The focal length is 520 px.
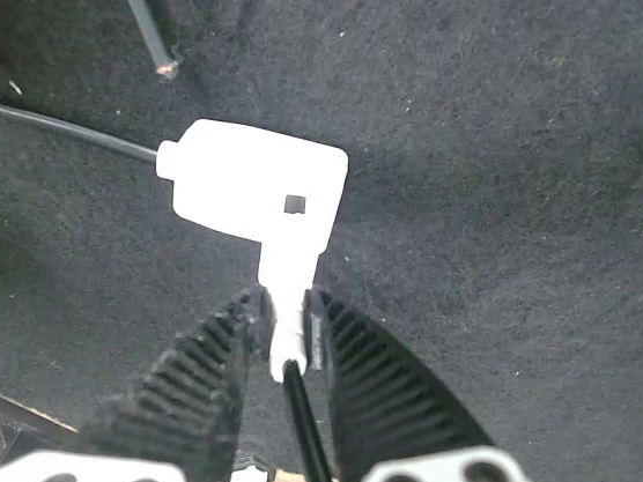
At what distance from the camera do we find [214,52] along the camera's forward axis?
0.149 metres

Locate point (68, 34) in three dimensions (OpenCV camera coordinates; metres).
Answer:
(-0.072, -0.059, 0.149)

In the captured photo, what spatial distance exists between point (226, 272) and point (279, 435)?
0.306 feet

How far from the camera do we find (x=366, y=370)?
103 mm

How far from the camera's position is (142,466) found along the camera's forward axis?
0.253 feet

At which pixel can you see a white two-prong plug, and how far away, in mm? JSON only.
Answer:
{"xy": [287, 265], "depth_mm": 145}

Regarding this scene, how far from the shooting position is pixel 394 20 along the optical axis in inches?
5.58

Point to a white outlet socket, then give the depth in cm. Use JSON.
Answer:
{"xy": [257, 184], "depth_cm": 15.1}

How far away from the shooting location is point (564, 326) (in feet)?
0.653

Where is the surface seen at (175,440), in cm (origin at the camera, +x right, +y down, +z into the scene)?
(-2.3, 3.2, 8.4)

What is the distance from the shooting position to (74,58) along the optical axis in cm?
15.3

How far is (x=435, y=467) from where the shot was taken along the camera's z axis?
0.253 ft

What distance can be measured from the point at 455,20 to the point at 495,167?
47mm

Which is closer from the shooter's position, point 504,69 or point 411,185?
point 504,69

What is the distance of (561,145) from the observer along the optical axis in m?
0.159

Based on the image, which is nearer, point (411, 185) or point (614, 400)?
point (411, 185)

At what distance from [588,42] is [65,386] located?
0.238 metres

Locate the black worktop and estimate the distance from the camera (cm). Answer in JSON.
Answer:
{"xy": [509, 136], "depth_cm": 15.8}

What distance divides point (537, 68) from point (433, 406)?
0.337 feet

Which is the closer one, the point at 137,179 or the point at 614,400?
the point at 137,179
